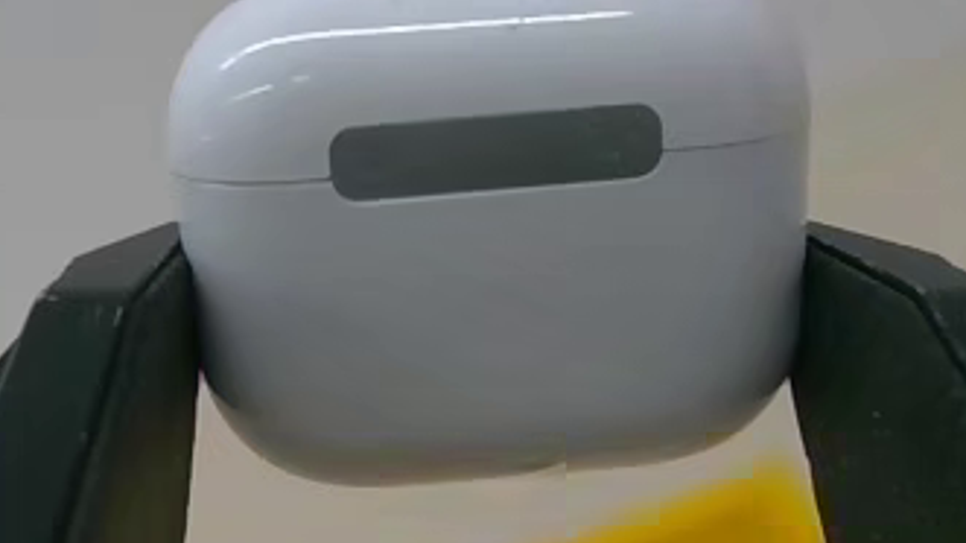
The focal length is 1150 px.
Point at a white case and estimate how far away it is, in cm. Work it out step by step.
Location: (491, 197)
Endpoints: (183, 242), (803, 188)
Apparent size = sqrt((803 - 183)**2 + (242 - 188)**2) = 622 px
Real size ~ 4.8 cm
Depth = focal length * real size / apparent size = 1150 * 4.8 / 622 = 8.9 cm
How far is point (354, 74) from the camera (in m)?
0.084
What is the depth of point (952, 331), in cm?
7.3
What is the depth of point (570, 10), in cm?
8.5
